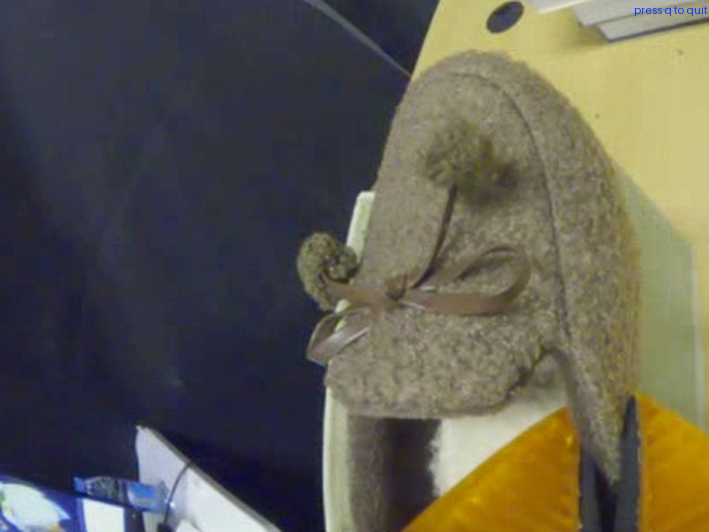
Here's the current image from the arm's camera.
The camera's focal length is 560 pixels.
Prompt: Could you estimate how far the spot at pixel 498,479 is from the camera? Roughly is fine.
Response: Around 113 mm.

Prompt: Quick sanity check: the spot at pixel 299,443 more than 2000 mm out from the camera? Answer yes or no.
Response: No

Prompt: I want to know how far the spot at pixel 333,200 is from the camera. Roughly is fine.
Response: It's roughly 1057 mm from the lens.

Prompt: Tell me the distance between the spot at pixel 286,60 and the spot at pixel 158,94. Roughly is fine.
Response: approx 246 mm

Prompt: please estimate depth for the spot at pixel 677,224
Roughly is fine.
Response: Roughly 382 mm from the viewpoint.

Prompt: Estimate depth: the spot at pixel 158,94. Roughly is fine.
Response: The spot at pixel 158,94 sits about 849 mm away.

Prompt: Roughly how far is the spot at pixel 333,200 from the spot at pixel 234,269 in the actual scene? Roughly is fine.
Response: ~239 mm

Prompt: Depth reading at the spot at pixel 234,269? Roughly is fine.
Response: Around 989 mm.

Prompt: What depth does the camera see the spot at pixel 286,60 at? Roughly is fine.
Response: 942 mm, roughly.

